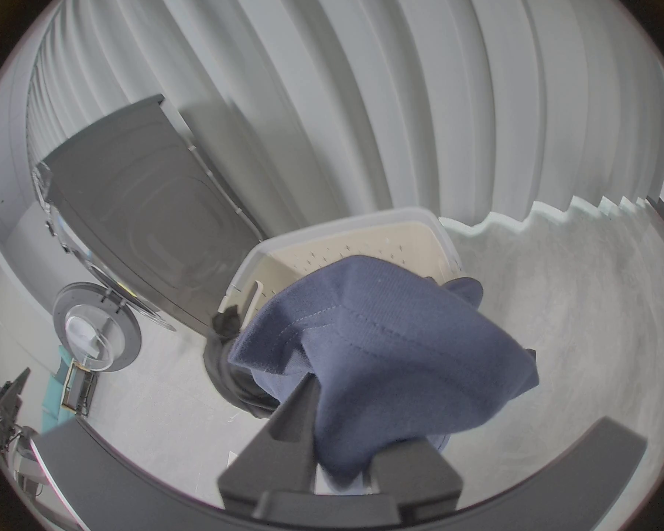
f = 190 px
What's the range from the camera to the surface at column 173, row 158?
The range from the camera to the surface at column 173, row 158 is 38.9 cm.

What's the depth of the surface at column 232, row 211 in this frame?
The z-distance from the camera to the surface at column 232, row 211 is 58.1 cm.

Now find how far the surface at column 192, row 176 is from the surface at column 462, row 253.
A string stretched from the surface at column 462, row 253 to the surface at column 192, row 176 would measure 89.8 cm.

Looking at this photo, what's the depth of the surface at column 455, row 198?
The surface at column 455, row 198 is at a depth of 58.4 cm.

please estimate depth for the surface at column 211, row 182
The surface at column 211, row 182 lies at roughly 50.7 cm from the camera.

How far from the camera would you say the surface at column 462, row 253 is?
In this image, the depth of the surface at column 462, row 253 is roughly 59.4 cm.

